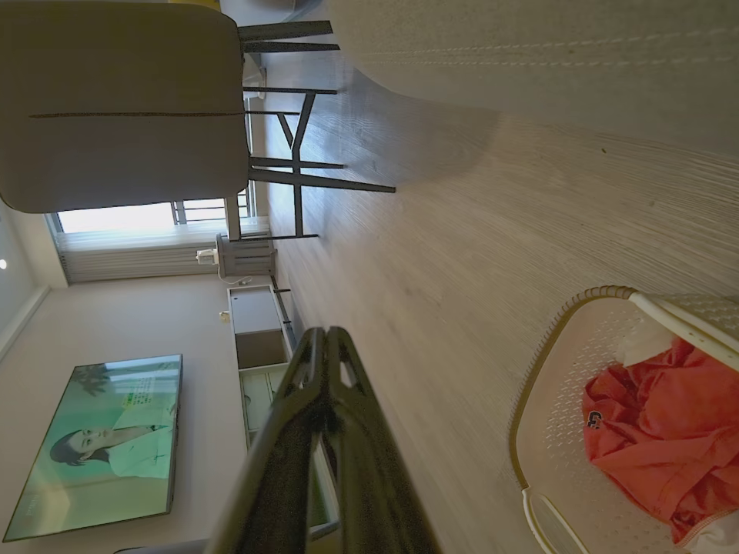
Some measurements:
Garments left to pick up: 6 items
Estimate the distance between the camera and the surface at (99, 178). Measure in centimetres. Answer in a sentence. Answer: The camera is 77.6 cm from the surface at (99, 178).
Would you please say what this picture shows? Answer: It shows a sideways view of a home interior with a gripper in front, a basket of clothes on the floor, a chair and a wall-mounted television.
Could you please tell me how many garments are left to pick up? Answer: 6 items
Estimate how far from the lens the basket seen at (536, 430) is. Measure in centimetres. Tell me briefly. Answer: Approximately 48.6 cm.
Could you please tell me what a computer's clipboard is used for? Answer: It temporarily holds copied or cut content so that it can be pasted elsewhere.
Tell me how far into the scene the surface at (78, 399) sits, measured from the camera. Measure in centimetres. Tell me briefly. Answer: 232.4 cm.
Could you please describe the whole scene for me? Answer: This is a living room with a pale wood-look floor, seen turned on its side, with a dark gripper reaching into the view. A laundry basket holding red fabric sits on the floor, and there is an upholstered chair with dark legs nearby. In the background, a television that is switched on hangs on the wall near a curtained window.
